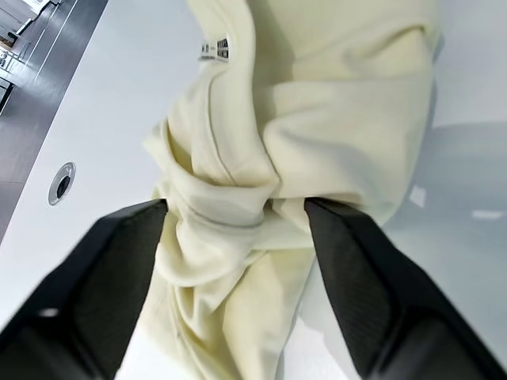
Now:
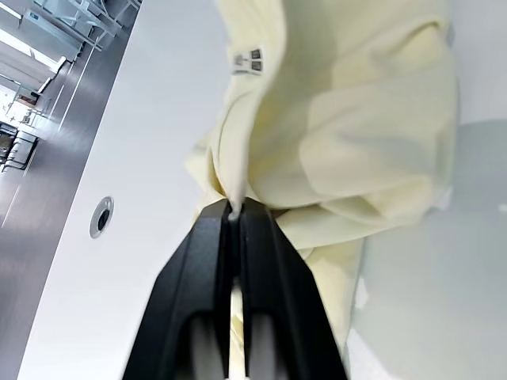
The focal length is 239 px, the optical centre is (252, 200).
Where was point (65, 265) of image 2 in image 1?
[21, 230]
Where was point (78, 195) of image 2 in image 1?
[41, 156]
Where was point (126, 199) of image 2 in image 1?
[87, 168]
